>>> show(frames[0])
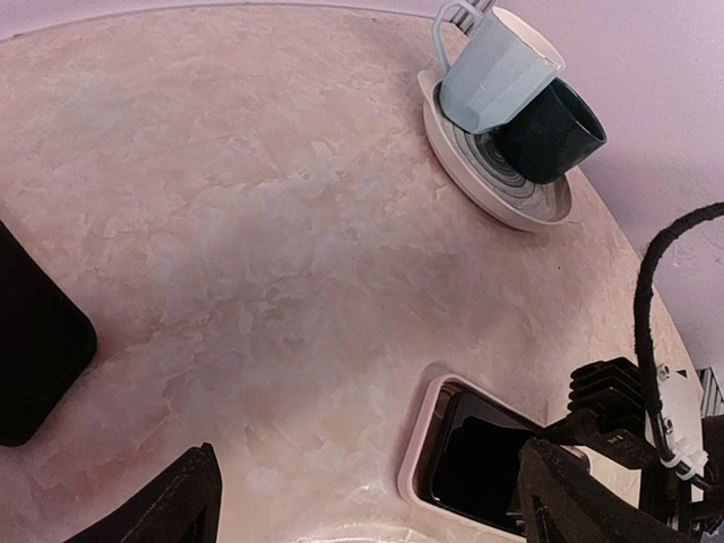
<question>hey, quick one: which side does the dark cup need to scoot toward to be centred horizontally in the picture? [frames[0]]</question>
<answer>Left</answer>
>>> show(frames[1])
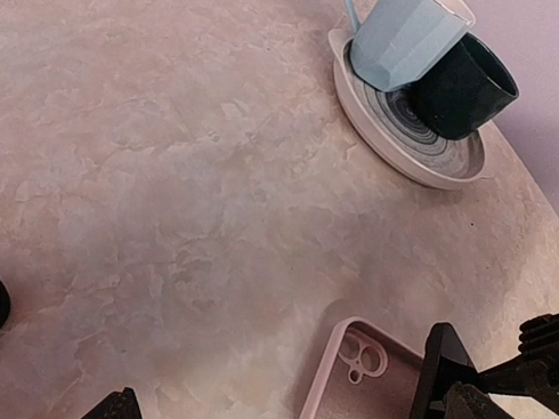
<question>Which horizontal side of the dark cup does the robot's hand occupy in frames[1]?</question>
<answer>Left</answer>
